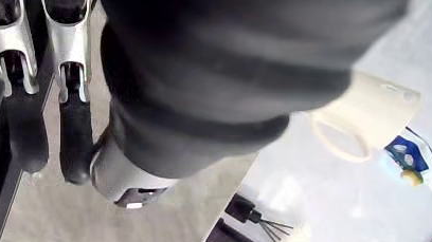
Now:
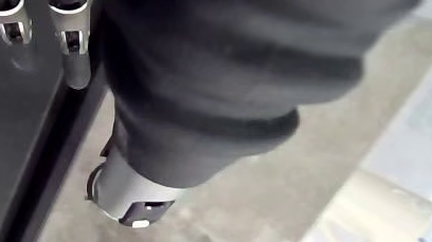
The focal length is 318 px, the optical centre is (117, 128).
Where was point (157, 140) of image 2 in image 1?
on the gripper
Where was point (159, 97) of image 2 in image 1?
on the gripper
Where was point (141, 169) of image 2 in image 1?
on the gripper
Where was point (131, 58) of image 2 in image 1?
on the gripper
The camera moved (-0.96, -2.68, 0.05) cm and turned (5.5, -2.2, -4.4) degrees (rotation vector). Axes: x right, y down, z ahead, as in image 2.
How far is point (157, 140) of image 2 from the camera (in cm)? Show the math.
Match in image 1: it moves with the camera, so can't triangulate
Depth ≈ 7.6 cm
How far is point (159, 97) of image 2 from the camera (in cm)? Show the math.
Match in image 1: it moves with the camera, so can't triangulate
Depth ≈ 6.6 cm
